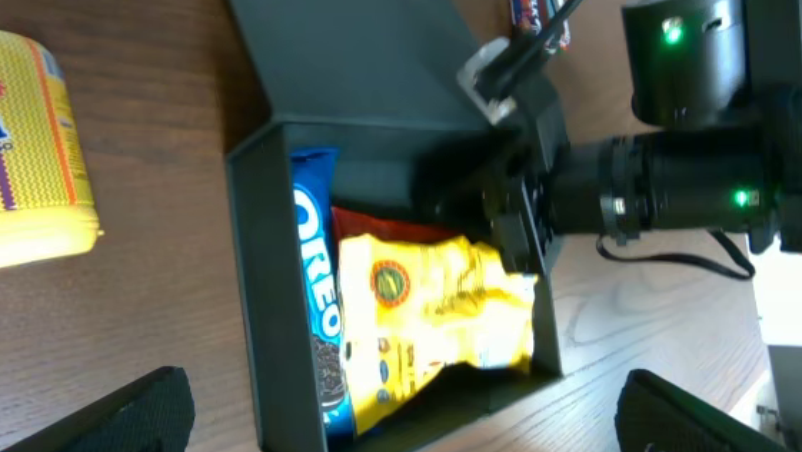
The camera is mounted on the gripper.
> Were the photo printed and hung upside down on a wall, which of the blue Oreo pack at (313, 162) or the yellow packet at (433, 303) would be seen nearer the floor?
the blue Oreo pack
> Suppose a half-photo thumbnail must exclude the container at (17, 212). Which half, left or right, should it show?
right
